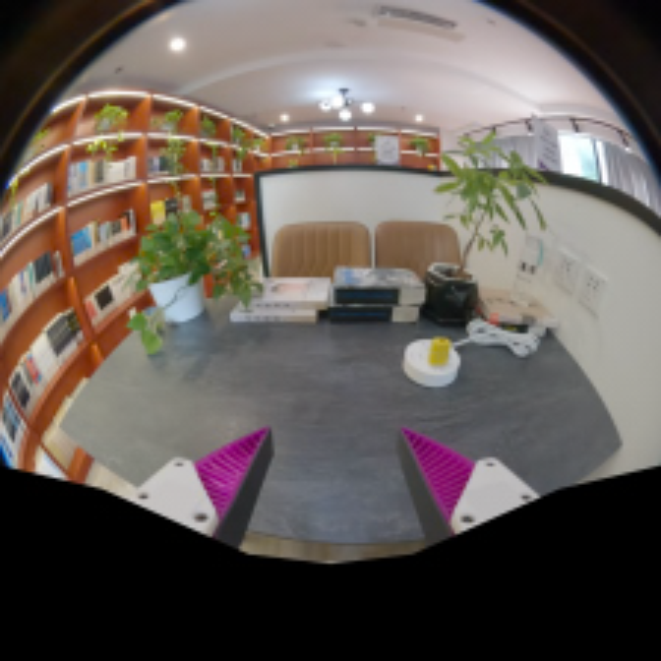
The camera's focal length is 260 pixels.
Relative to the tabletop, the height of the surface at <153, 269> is 17 cm.
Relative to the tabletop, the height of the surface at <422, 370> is 3 cm.
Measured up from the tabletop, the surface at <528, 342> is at 4 cm.
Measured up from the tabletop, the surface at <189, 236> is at 22 cm.
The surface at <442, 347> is 7 cm above the tabletop.
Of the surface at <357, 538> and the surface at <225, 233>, the surface at <225, 233> is higher.
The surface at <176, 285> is 11 cm above the tabletop.
